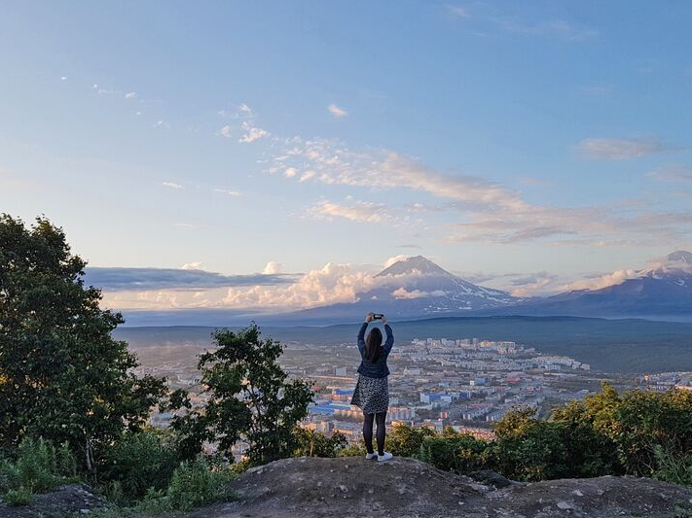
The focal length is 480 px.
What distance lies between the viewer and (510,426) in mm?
13772

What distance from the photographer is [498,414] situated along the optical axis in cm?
2855

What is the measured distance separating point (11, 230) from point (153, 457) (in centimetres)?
969

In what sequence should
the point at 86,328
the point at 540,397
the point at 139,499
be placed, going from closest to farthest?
1. the point at 139,499
2. the point at 86,328
3. the point at 540,397

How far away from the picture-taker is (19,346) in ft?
47.2

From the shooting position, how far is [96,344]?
1589 centimetres

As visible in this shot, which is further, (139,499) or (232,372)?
(232,372)

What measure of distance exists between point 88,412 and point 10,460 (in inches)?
85.2

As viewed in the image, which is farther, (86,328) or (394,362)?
(394,362)

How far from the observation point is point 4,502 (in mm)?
8637

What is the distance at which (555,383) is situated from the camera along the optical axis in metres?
49.4

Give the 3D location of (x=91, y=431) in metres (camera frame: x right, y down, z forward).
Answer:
(-6.71, 4.58, 13.45)

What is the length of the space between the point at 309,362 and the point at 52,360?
169 feet

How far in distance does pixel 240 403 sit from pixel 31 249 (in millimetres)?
9444

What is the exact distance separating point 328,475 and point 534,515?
375 cm

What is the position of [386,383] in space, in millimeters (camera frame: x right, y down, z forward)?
(871, 2588, 10142)

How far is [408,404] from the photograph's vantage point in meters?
34.5

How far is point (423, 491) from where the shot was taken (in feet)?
29.0

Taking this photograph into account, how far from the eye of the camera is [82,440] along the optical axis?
1330 centimetres

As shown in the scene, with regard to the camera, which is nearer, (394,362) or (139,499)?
(139,499)

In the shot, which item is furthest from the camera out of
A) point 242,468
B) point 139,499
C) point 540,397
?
point 540,397

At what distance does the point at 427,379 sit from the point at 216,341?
40972 millimetres

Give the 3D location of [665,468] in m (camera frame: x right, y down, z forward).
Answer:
(6.84, 4.50, 10.17)
